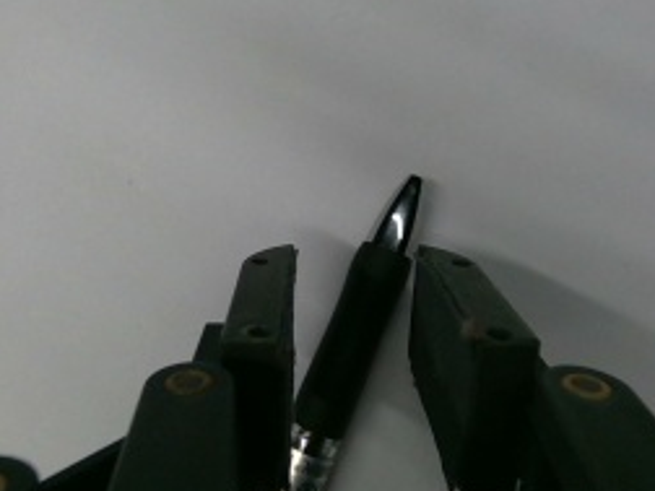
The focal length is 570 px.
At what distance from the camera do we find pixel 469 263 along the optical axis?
0.091 m

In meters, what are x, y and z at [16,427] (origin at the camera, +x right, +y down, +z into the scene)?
(-0.072, 0.042, 0.127)

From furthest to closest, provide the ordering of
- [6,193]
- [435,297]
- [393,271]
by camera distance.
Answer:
[6,193] → [393,271] → [435,297]

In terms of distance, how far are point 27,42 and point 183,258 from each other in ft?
0.226

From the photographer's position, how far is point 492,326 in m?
0.073

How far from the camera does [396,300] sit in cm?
11.5

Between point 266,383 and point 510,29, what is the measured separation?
0.313 ft

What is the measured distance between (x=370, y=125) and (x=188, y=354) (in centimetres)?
6.5

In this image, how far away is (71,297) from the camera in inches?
5.07

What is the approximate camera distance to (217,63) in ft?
0.428

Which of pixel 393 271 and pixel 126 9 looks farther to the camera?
pixel 126 9

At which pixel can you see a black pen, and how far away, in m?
[359,310], 0.112 m

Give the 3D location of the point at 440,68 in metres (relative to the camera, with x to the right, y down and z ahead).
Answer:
(0.024, -0.039, 0.125)

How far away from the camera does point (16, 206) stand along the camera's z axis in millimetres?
133

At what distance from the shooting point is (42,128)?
0.134 meters

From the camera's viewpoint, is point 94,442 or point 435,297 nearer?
point 435,297

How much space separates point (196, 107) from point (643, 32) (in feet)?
0.320

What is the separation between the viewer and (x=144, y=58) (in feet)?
0.436
